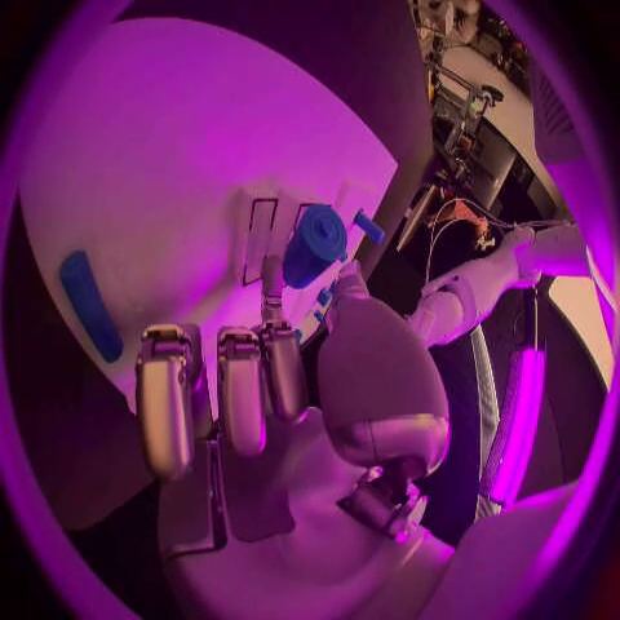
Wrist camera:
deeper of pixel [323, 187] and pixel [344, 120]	pixel [323, 187]
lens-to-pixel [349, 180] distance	6.5 inches
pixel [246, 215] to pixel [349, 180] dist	5.0 inches
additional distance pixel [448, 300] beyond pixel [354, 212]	1.9 inches
